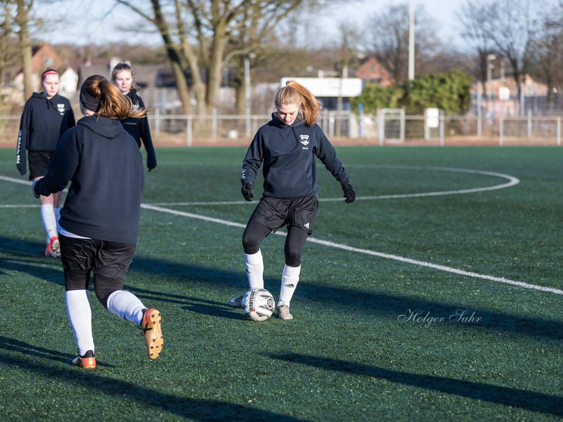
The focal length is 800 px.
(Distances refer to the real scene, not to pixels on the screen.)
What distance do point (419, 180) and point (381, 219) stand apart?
6.62 m

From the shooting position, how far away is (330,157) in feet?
18.6

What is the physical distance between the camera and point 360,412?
3670 millimetres

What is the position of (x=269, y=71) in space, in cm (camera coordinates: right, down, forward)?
(-106, -1197, 6844)

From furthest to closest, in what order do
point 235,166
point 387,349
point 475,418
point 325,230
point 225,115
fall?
point 225,115
point 235,166
point 325,230
point 387,349
point 475,418

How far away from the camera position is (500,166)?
21849mm

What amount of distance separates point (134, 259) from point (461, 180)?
34.5ft

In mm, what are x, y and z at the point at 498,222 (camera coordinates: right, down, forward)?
(2867, 147, 10581)

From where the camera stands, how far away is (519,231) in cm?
975

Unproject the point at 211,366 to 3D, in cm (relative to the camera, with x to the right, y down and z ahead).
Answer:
(-39, 86, 441)

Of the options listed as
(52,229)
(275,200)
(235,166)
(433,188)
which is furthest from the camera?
(235,166)

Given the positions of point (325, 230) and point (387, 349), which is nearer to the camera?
point (387, 349)

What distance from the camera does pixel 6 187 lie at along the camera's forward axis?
15.4 metres

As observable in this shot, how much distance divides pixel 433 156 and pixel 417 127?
46.8ft

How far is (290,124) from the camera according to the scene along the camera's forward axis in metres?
5.54

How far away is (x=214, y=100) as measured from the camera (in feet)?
135

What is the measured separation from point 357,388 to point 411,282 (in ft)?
9.23

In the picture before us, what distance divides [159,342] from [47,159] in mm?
5059

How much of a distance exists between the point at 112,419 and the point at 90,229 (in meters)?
1.08

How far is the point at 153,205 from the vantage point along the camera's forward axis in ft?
41.1

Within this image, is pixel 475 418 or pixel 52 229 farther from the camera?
pixel 52 229

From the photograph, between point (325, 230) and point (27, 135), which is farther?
point (325, 230)

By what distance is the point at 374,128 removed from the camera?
43.9m
